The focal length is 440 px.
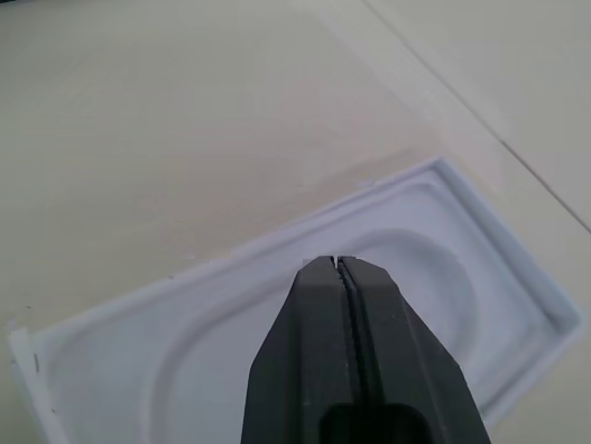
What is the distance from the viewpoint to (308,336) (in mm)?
64

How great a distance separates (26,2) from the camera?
0.699 feet

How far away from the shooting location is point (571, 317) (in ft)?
0.610

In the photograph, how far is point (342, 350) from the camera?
0.063 metres

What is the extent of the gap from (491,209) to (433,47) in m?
0.130

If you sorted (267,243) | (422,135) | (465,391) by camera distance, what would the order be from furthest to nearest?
(422,135), (267,243), (465,391)

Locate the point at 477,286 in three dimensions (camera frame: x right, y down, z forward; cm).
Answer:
(7.4, 2.6, 17.9)

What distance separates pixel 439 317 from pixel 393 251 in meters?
0.032

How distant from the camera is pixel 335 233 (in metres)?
0.180

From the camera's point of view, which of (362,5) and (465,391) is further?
(362,5)

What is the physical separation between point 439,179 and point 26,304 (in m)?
0.178

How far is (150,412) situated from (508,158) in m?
0.213

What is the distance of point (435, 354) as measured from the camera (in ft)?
0.215

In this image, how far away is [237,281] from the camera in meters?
0.156

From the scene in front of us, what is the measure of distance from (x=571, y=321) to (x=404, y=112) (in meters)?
0.128

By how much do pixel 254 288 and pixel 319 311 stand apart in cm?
8.9

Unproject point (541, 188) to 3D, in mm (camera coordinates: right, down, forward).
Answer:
(129, -17, 231)

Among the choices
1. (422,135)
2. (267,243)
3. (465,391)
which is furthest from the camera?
(422,135)

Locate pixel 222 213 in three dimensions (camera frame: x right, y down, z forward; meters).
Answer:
(-0.029, -0.003, 0.175)

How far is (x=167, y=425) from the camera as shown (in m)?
0.121

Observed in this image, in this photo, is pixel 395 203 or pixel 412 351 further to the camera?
pixel 395 203

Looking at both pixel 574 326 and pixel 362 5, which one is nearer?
pixel 574 326

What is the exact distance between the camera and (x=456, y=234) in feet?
0.637
